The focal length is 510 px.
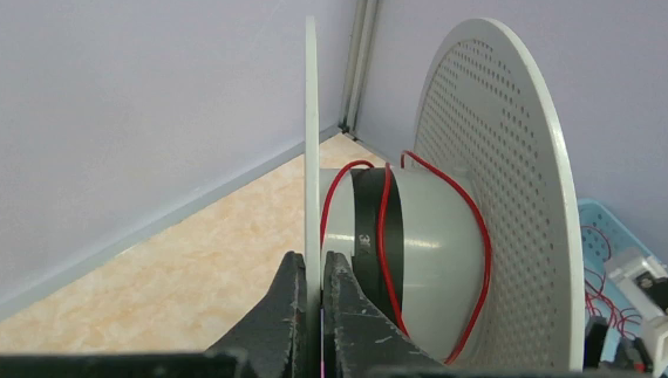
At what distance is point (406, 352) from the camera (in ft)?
0.265

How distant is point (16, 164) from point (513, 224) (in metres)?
0.563

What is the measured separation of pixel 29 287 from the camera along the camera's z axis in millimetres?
626

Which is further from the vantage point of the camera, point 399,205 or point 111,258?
point 111,258

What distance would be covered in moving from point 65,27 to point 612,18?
2.073 feet

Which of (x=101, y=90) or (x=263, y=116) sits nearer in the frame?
(x=101, y=90)

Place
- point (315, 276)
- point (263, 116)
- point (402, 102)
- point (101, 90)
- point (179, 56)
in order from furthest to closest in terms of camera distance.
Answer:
point (402, 102) > point (263, 116) > point (179, 56) > point (101, 90) > point (315, 276)

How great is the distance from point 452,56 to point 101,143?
0.526 metres

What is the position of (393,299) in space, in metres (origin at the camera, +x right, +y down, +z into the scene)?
(0.020, 0.038, 0.173)

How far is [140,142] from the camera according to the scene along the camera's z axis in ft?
2.155

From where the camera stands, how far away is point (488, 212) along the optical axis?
0.174 meters

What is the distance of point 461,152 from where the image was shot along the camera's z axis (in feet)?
0.644

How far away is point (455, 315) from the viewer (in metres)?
0.178

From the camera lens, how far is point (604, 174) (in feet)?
2.390

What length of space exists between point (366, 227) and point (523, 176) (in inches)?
2.18

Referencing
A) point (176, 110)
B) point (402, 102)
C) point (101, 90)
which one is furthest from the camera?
point (402, 102)

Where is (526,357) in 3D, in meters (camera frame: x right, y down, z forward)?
(0.054, 0.048, 0.142)

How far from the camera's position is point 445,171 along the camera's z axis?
200mm

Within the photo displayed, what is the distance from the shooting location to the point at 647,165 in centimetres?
68.2

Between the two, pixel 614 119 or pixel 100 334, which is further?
pixel 614 119

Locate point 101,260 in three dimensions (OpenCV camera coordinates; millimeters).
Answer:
(-314, 97, 670)

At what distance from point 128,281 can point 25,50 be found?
304 millimetres

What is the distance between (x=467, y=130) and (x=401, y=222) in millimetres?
45
